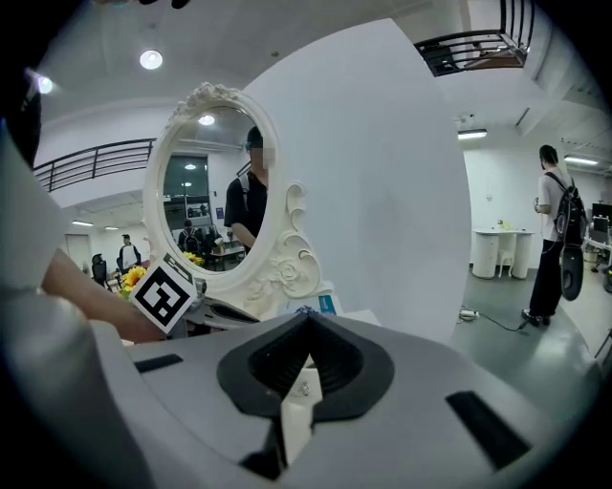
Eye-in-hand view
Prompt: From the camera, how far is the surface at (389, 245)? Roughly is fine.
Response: roughly 19 inches

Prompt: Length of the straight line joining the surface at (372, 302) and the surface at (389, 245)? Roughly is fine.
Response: roughly 10 inches

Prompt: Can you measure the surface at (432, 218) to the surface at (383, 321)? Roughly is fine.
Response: roughly 17 inches

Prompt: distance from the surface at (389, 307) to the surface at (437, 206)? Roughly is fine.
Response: roughly 16 inches

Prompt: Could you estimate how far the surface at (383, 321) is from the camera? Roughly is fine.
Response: roughly 20 inches

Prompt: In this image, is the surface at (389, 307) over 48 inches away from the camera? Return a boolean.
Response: false

